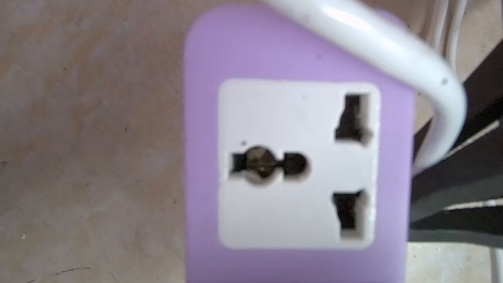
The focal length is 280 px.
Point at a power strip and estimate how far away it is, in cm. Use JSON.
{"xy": [300, 129], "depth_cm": 5.9}
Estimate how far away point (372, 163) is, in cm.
6.2
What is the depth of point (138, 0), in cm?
20.1
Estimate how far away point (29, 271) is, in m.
0.18
